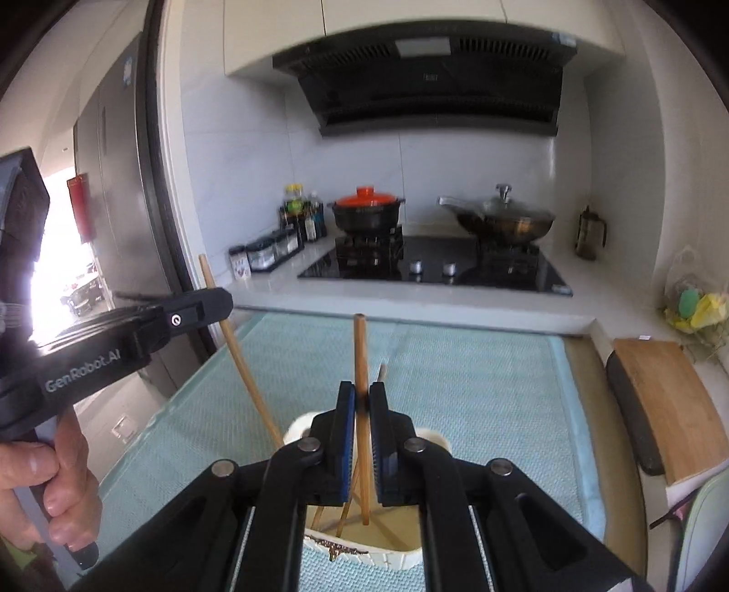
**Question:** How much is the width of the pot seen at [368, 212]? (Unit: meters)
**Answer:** 0.210

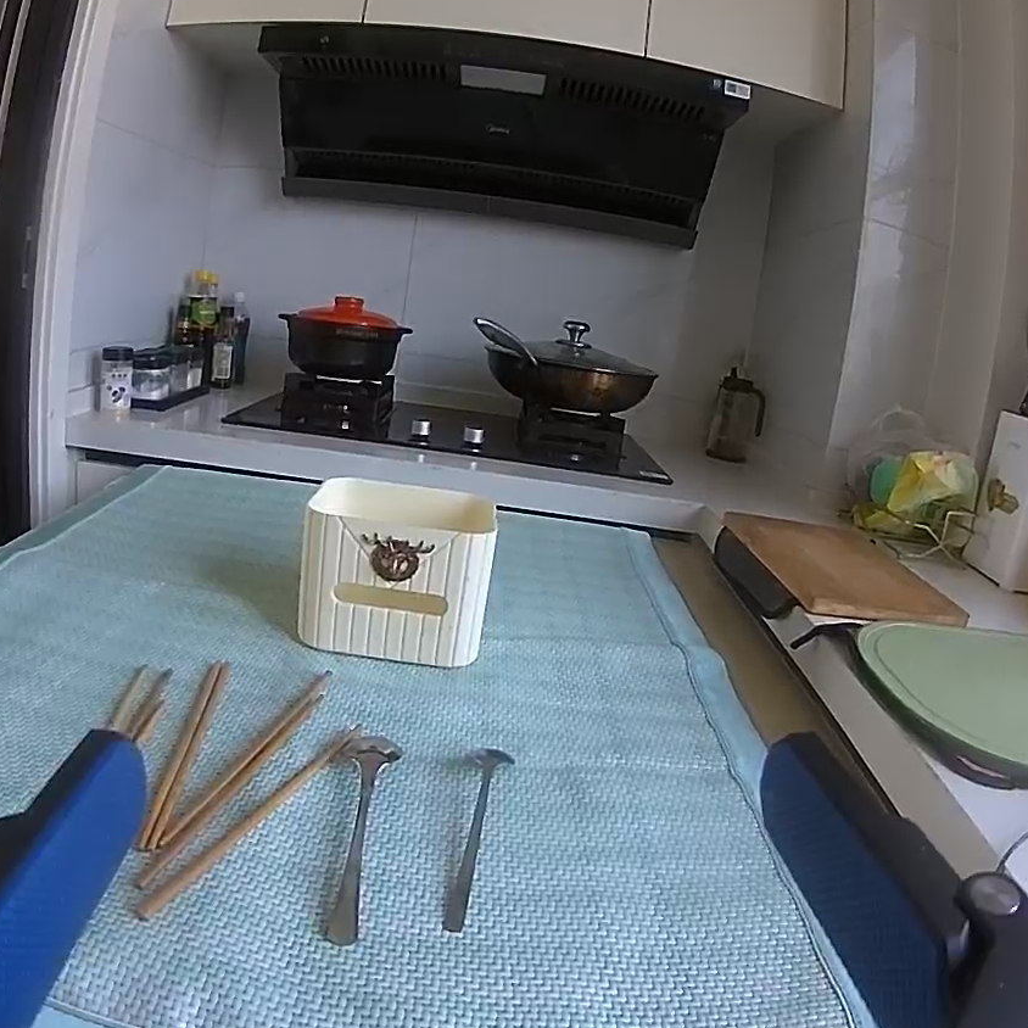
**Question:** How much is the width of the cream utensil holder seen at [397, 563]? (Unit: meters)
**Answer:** 0.158

